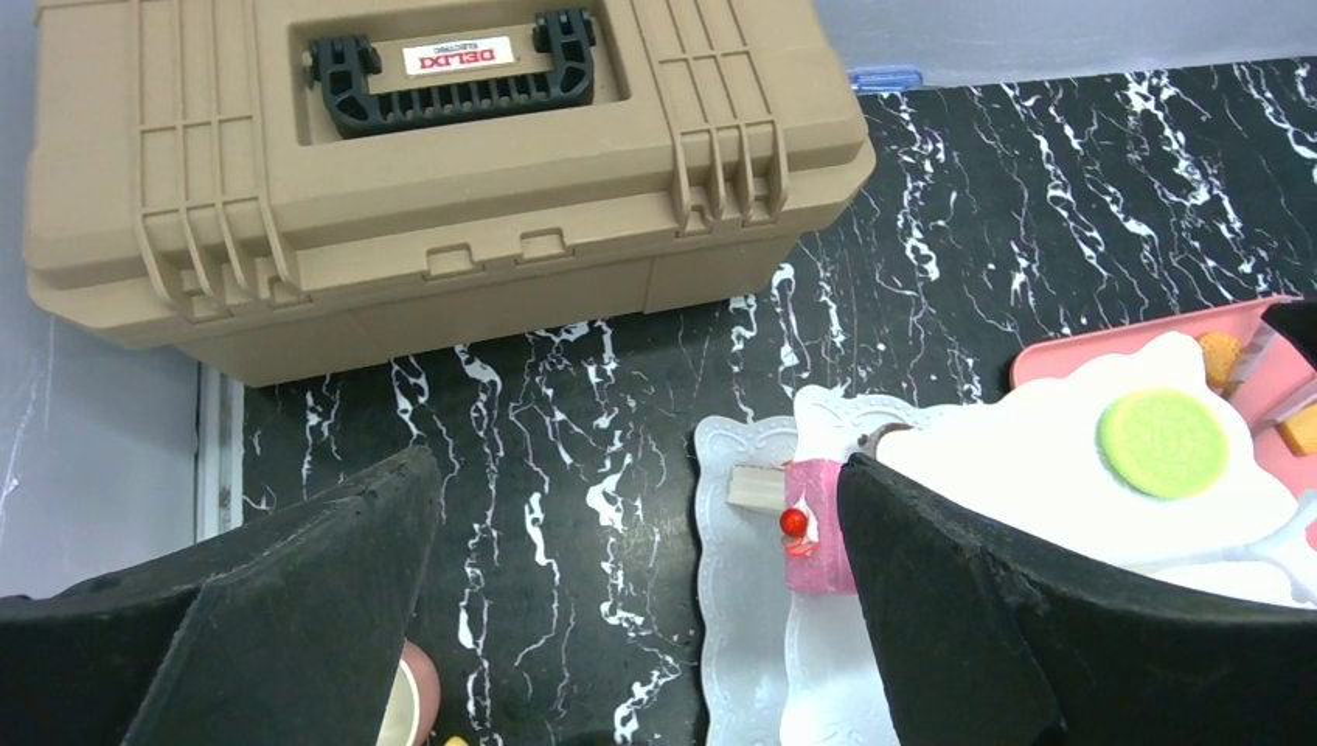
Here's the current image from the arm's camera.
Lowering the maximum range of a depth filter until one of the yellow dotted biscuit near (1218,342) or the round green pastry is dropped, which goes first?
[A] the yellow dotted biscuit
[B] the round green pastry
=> A
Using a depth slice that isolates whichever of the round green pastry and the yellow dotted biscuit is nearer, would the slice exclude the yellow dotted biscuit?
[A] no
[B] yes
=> B
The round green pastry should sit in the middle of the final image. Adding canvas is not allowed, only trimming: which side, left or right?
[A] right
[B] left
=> B
